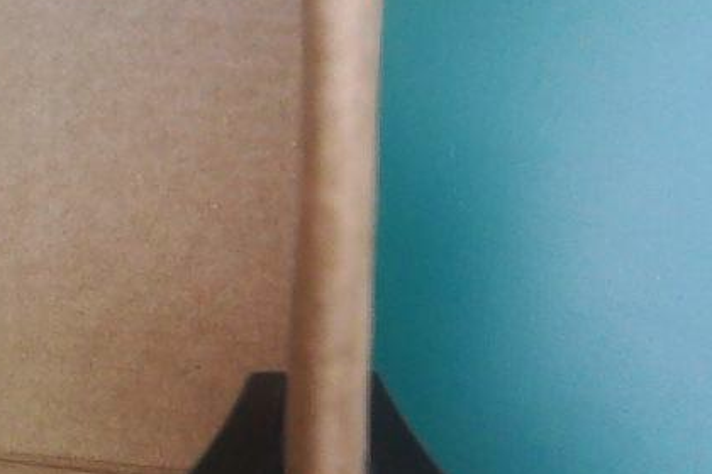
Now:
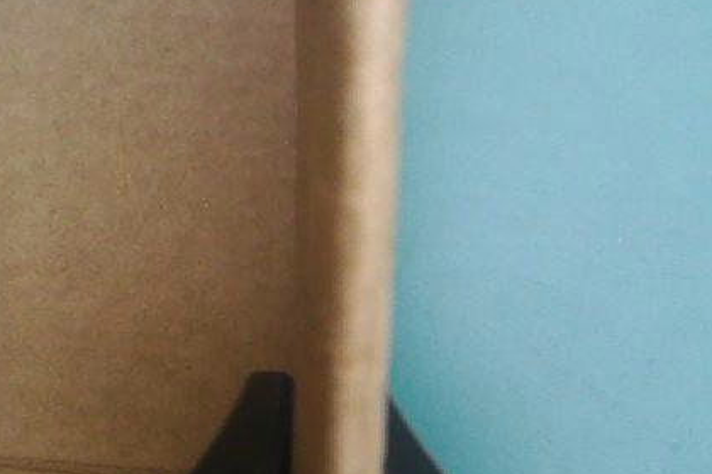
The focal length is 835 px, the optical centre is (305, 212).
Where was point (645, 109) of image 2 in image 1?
[685, 145]
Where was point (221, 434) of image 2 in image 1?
on the gripper
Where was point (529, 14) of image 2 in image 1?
[576, 47]
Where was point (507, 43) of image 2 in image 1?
[551, 74]
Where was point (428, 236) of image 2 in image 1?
[455, 255]
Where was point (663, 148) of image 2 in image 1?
[701, 185]
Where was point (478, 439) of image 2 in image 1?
[484, 454]
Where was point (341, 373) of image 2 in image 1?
moved
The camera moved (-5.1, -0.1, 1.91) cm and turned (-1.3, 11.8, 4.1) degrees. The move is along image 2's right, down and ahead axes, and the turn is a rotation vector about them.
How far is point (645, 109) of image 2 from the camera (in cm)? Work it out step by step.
In image 1: (685, 145)
Lens distortion: small
With the camera's turn undone = (685, 145) rotated by (1.3, -11.8, -4.1) degrees = (488, 112)
Disparity in x = 488 - 645 = -157 px
Pixels from centre = 488 - 305 = 183 px
Depth = (focal length * move right - pixels from centre * move ahead) / disparity = (835 * (-5.1) - 183 * 1.91) / (-157) = (-4258.5 - 349.53) / (-157) = -4608.03 / (-157) = 29.4 cm
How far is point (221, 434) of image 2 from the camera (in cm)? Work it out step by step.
In image 1: it moves with the camera, so can't triangulate
Depth: about 9.9 cm
